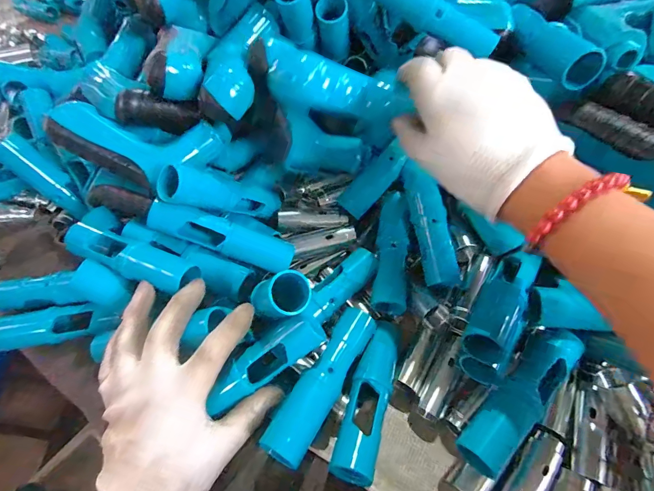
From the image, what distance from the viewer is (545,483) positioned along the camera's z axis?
0.242 meters

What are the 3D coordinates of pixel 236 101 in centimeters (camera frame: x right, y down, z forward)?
(-7.2, -11.4, 28.3)

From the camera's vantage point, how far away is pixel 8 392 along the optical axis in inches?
22.76

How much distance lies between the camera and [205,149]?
0.310m

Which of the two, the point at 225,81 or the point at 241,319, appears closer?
the point at 241,319

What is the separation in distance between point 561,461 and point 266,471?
20.6 centimetres

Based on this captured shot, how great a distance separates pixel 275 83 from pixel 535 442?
32.6 centimetres

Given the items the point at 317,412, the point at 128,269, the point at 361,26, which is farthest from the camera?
the point at 361,26

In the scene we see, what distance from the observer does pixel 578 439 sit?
0.259 meters

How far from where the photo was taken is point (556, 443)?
257 millimetres

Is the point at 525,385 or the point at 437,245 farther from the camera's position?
the point at 437,245

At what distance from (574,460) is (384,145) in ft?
0.943

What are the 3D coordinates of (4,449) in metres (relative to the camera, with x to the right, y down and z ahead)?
(-0.766, 0.485, 0.799)

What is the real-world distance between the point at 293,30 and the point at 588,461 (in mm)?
415

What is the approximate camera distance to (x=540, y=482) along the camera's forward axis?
24.2cm

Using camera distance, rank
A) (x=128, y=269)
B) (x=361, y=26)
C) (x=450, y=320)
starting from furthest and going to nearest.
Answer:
(x=361, y=26)
(x=450, y=320)
(x=128, y=269)

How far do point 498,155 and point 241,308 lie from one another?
7.71 inches

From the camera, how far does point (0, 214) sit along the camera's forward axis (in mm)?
375

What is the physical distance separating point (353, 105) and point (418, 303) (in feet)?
0.573

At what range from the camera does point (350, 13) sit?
1.170 ft

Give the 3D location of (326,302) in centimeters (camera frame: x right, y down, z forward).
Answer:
(-0.1, 4.8, 29.5)

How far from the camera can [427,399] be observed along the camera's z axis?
0.909ft

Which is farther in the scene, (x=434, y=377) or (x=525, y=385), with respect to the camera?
(x=434, y=377)
